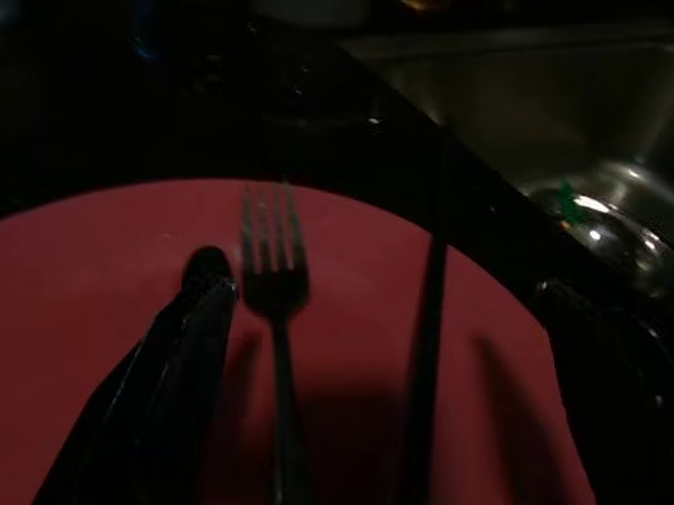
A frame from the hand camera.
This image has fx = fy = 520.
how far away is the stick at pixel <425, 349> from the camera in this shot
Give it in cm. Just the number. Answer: 15.9
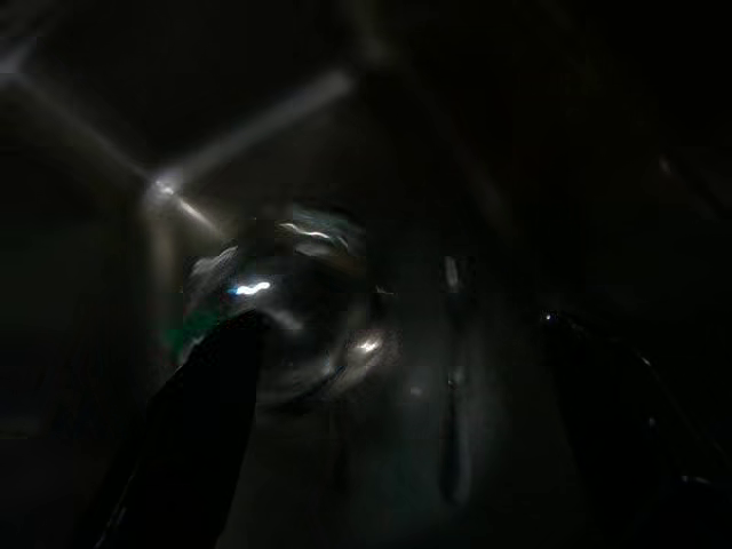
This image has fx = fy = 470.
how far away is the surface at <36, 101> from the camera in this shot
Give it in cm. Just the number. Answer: 37.9
